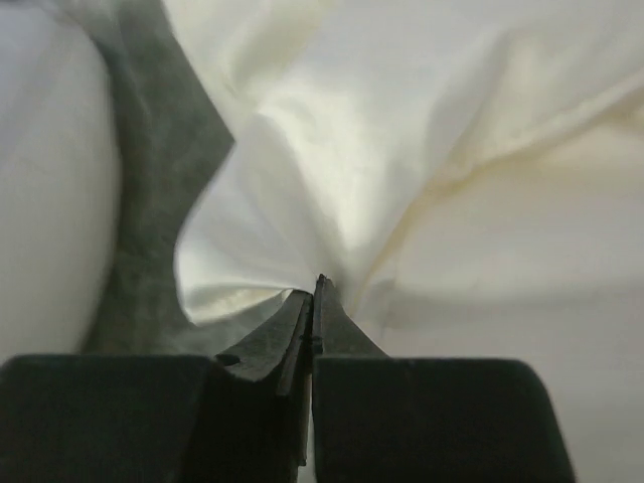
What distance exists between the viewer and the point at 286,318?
102 mm

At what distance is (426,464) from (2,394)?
3.4 centimetres

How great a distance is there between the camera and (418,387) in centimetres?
3.2

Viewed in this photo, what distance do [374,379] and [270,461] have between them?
0.130ft

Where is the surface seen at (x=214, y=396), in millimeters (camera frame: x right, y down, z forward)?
(-10, 14, 36)

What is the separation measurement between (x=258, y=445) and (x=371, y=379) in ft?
0.101

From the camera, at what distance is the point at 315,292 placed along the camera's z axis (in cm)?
12.6

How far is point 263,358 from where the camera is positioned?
0.076 metres

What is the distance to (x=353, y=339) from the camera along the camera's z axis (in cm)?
8.8

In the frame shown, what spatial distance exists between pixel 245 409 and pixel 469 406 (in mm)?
27

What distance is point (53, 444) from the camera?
0.098 ft

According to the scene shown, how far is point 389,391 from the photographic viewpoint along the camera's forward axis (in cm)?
3.2

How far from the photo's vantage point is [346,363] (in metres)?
0.034

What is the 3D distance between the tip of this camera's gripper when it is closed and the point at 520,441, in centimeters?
12.1

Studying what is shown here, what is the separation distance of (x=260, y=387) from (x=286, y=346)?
0.043 m

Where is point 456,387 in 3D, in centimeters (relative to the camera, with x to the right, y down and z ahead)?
(1.0, 1.2, 3.2)

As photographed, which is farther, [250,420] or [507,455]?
[250,420]

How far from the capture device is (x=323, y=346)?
0.084m

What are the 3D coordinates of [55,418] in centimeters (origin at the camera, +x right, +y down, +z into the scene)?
(-2.2, 1.4, 3.1)

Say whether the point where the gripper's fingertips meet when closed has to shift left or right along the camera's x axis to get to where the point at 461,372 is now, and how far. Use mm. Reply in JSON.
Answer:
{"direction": "right", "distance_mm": 16}

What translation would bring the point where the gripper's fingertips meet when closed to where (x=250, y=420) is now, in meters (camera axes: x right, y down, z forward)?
(-0.005, 0.004, -0.100)

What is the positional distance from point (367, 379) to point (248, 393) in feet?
0.061
